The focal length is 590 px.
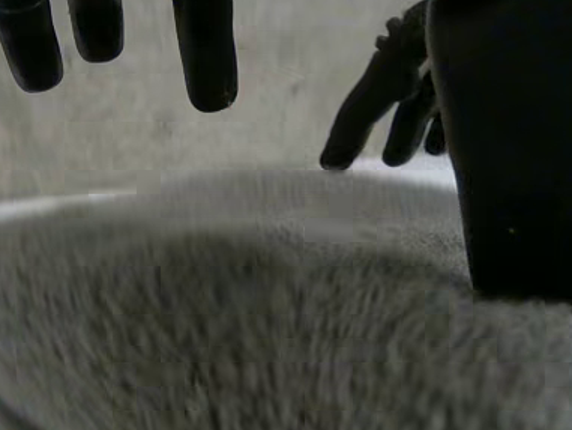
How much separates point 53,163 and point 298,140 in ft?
1.14

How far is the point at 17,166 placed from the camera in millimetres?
592

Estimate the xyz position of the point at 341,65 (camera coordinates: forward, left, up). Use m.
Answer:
(0.863, -0.076, 0.211)

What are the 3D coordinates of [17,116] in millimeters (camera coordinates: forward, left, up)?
(585, 278, 102)

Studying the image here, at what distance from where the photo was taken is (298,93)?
82.1cm

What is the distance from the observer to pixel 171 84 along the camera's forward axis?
0.69m

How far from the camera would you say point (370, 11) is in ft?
2.89

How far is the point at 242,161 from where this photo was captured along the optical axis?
778mm

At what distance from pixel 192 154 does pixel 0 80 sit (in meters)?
0.24

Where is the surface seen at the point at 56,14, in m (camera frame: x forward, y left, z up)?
(0.593, 0.237, 0.208)

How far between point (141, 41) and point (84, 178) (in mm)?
168

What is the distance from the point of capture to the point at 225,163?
30.00 inches

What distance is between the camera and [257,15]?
0.76 m

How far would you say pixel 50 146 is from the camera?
61.2 centimetres

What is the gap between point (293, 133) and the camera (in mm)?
827
